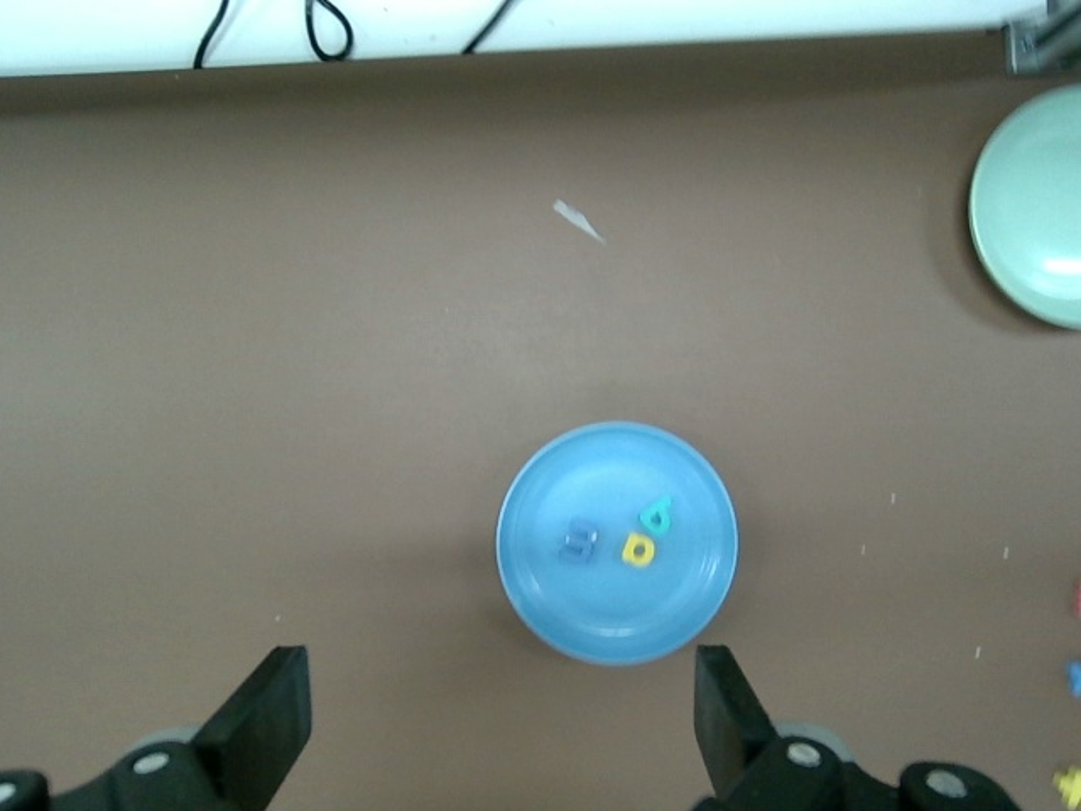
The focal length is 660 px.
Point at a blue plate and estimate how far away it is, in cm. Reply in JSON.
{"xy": [617, 544], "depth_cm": 55.2}
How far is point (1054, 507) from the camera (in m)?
0.56
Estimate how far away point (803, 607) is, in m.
0.56
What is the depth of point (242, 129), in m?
0.56
